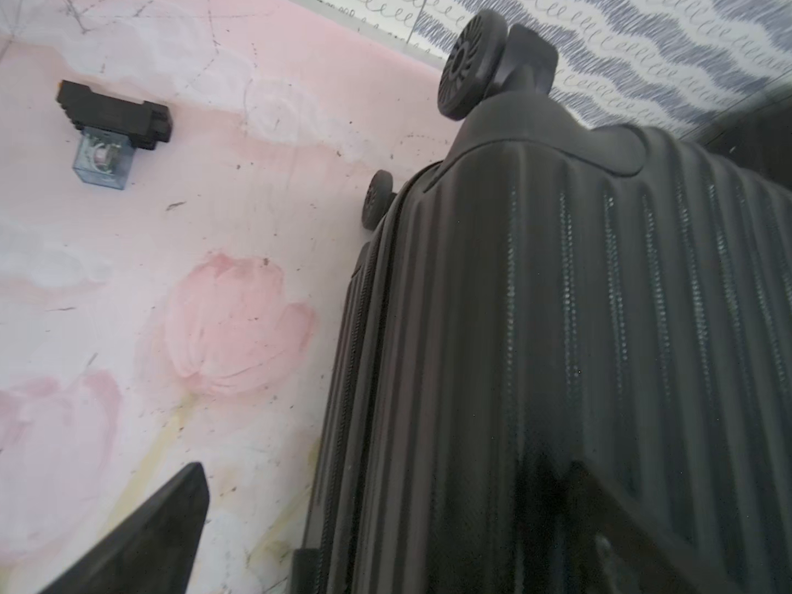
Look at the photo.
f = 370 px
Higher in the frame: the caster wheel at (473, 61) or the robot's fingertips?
The caster wheel at (473, 61)
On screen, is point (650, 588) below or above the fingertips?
Below
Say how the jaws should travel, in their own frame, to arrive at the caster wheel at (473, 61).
0.037 m right, then 0.093 m up, then 0.123 m forward
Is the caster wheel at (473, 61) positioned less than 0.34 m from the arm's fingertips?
Yes
